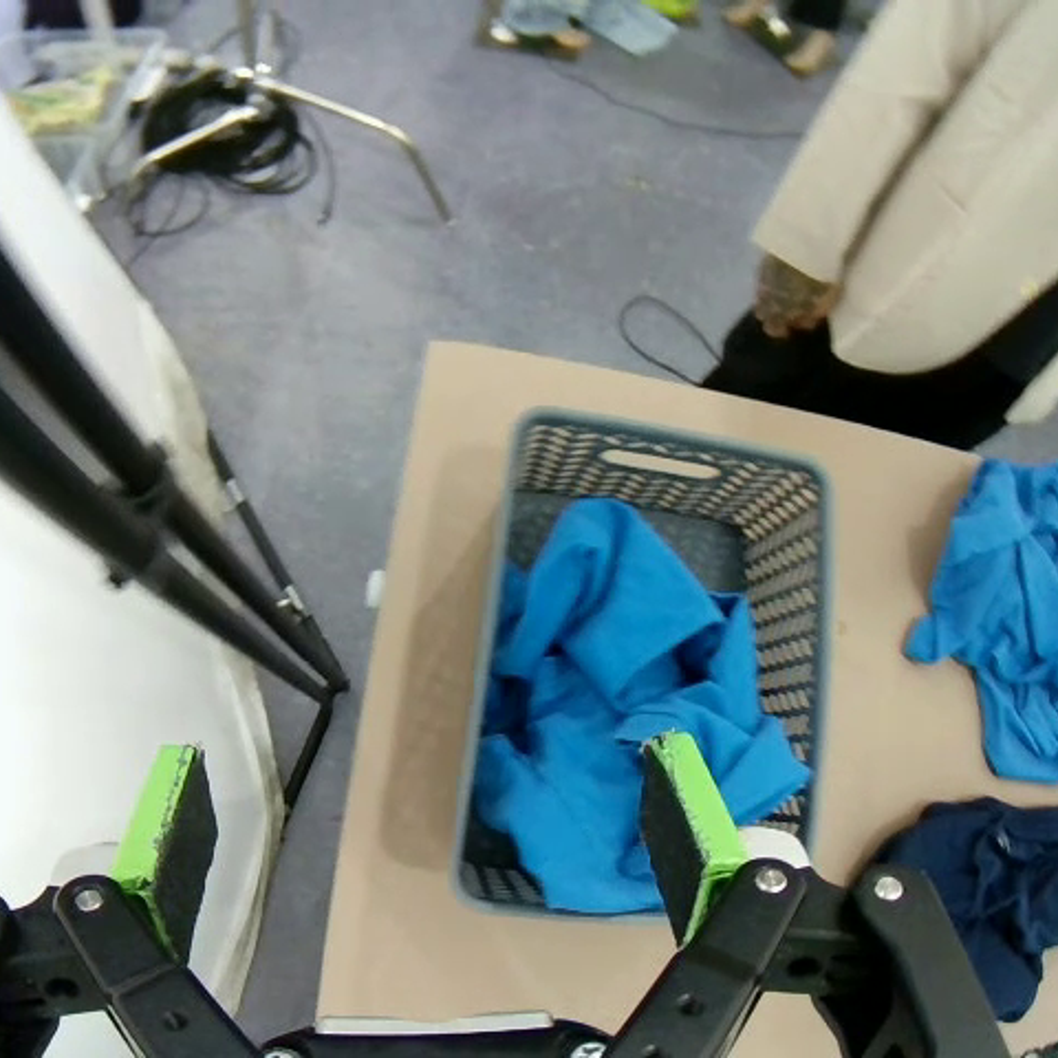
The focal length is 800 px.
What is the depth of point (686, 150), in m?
1.82
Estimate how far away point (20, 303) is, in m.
0.20
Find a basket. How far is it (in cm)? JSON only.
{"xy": [741, 512], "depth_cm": 59.0}
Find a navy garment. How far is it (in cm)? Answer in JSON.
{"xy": [1026, 876], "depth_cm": 52.4}
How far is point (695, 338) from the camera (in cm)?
167.5
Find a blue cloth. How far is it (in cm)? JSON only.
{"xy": [618, 651], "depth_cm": 45.5}
